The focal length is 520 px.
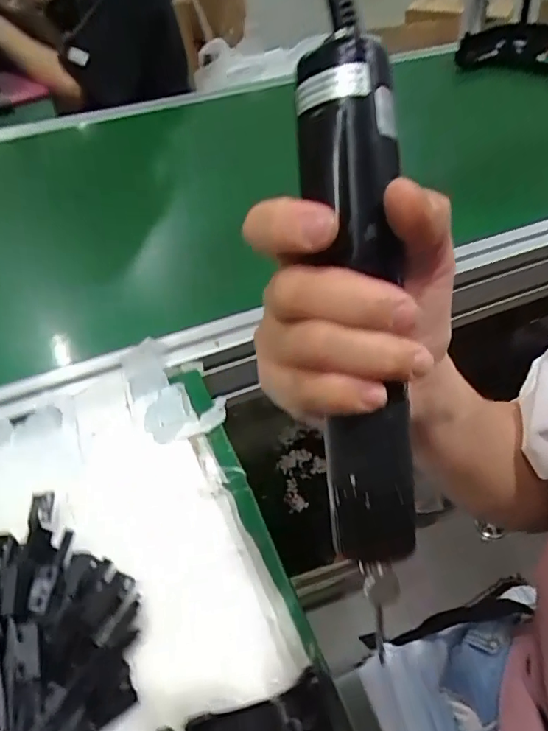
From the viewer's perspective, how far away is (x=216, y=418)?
1.351ft

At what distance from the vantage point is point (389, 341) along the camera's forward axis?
0.608 feet

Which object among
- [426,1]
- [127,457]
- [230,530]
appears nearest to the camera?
[230,530]

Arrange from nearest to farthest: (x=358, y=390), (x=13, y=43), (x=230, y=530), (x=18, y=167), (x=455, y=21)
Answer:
(x=358, y=390), (x=230, y=530), (x=18, y=167), (x=13, y=43), (x=455, y=21)

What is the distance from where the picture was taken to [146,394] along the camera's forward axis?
16.95 inches

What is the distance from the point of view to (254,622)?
30.2 cm

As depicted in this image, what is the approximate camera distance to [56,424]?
41.0 centimetres

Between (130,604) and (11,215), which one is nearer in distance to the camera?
(130,604)

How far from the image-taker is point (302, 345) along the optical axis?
187mm

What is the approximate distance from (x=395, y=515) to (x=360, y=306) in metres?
0.080

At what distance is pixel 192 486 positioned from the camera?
373mm

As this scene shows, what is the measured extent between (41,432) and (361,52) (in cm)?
34.7

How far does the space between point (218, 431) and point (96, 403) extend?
10.1 cm

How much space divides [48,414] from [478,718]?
394 mm

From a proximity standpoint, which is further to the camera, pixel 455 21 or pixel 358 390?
pixel 455 21

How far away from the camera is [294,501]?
3.346 feet

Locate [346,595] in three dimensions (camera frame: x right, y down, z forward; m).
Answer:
(0.146, 0.465, 1.051)

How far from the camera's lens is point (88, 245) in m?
1.204

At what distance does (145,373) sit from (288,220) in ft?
0.986

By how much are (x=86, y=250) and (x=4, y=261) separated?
0.574ft

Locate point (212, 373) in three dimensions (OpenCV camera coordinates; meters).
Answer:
(-0.057, 0.007, 0.487)

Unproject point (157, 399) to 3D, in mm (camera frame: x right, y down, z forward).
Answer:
(-94, 27, 423)

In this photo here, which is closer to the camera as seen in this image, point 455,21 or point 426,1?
point 455,21
